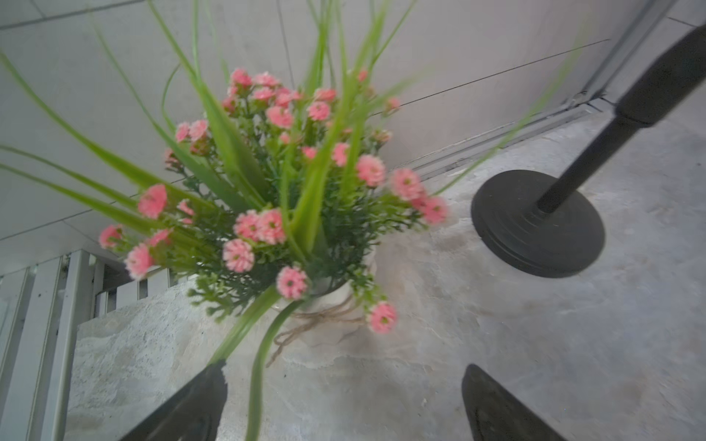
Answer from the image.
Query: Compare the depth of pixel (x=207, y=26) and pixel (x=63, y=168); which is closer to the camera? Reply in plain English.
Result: Pixel (x=207, y=26) is closer.
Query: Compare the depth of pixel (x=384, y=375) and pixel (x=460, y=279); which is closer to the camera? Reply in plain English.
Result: Pixel (x=384, y=375) is closer.
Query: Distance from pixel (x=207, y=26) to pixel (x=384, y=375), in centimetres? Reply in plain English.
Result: Somewhere around 26.4 cm.
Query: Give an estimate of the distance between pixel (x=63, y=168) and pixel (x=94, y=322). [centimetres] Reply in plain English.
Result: 12.4 cm
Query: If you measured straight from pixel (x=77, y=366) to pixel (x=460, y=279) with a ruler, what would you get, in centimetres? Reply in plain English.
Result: roughly 32.2 cm
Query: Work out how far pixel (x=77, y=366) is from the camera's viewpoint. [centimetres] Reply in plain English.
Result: That's 19.5 cm.
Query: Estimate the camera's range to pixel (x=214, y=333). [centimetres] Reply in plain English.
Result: I'd estimate 20.7 cm.
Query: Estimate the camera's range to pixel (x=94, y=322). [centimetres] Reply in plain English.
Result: Maybe 21.1 cm.
